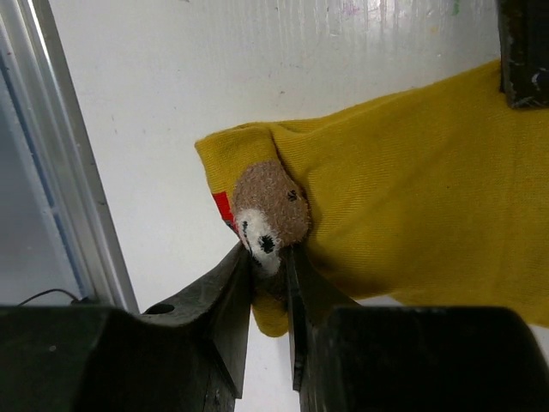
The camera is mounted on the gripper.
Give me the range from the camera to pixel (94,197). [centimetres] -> ~24.3 cm
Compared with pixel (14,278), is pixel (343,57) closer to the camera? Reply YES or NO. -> YES
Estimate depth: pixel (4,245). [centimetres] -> ~39.0 cm
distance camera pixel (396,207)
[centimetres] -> ~11.3 cm
